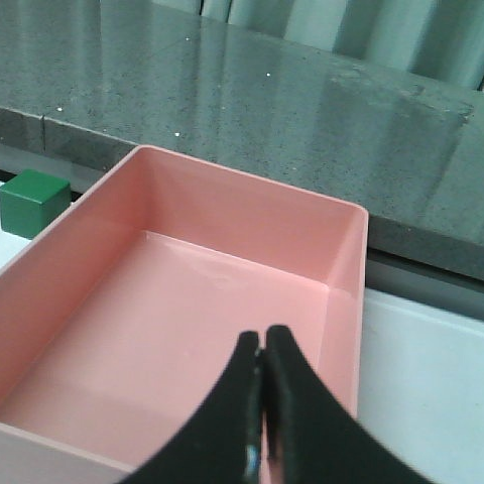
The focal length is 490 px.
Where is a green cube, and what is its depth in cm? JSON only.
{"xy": [34, 197], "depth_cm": 48.2}
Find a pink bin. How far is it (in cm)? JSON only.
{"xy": [90, 348], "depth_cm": 40.5}
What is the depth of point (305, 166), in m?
0.561
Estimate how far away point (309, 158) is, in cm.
58.2
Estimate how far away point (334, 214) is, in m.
0.493
